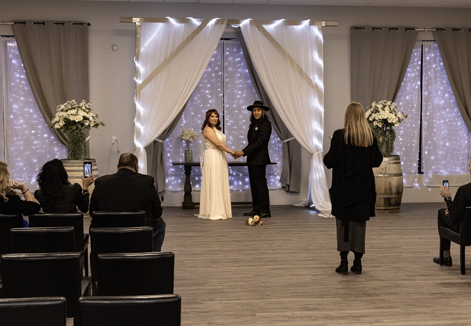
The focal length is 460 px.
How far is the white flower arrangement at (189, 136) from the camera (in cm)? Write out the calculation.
Endpoints: (179, 135), (197, 135)
Physical size ≈ 29.3 cm
Apparent size = 197 − 179 = 18 px
Distance from the camera = focal length × physical size ÷ apparent size = 460 × 29.3 ÷ 18 = 748.8 cm
